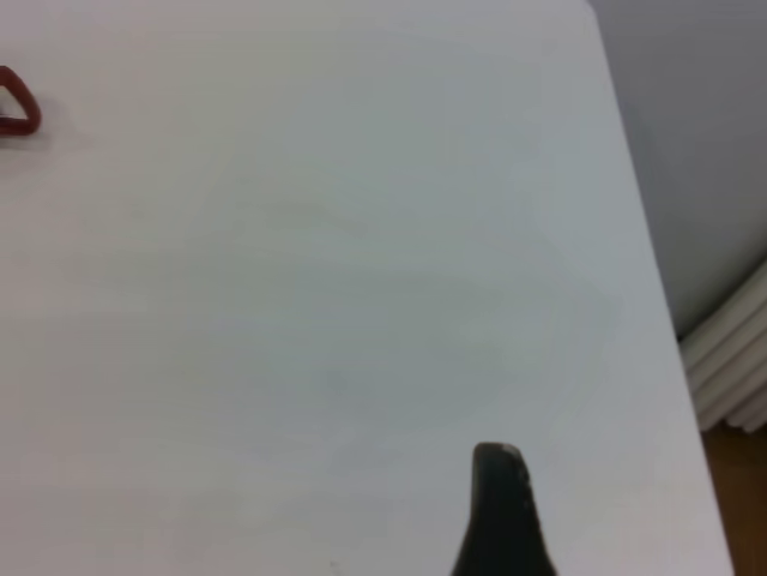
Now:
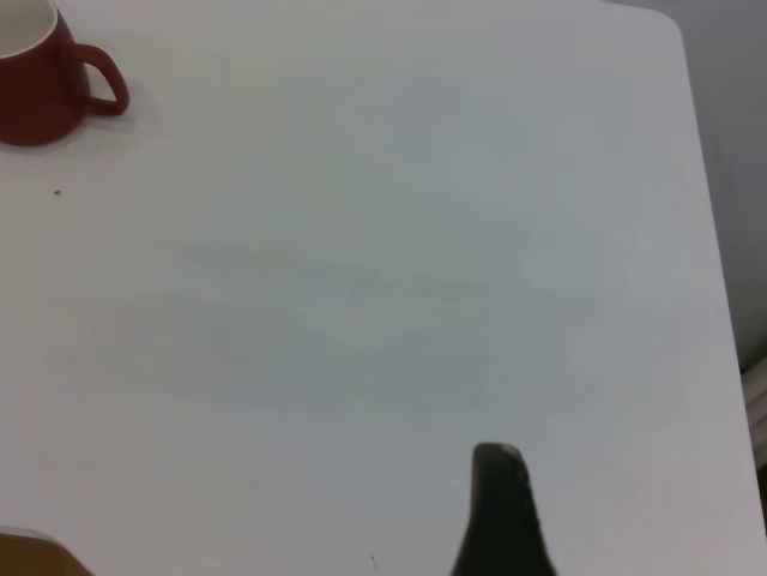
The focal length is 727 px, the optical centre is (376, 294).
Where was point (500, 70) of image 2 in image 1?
[422, 64]
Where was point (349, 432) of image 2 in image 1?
[298, 441]
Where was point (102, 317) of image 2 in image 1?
[29, 345]
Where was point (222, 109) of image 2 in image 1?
[141, 120]
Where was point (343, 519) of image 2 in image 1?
[298, 529]
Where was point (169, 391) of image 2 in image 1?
[107, 417]
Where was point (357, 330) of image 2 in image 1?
[299, 336]
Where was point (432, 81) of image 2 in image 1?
[355, 78]
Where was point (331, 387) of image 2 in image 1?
[276, 396]
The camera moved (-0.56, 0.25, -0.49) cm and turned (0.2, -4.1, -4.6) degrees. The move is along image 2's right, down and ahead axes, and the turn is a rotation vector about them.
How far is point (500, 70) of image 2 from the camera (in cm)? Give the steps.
Same point in image 1: (422, 64)
Lens distortion: small
Corrected for the turn = (422, 64) rotated by (-0.2, 4.1, 4.6) degrees = (493, 72)
Parallax in x = 493 - 500 = -7 px, too small to triangulate
Estimated depth ≈ 61.8 cm
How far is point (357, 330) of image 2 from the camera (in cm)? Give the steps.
Same point in image 1: (299, 336)
Lens distortion: small
Corrected for the turn = (299, 336) rotated by (-0.2, 4.1, 4.6) degrees = (348, 334)
Parallax in x = 348 - 357 = -9 px, too small to triangulate
Estimated depth ≈ 48.1 cm
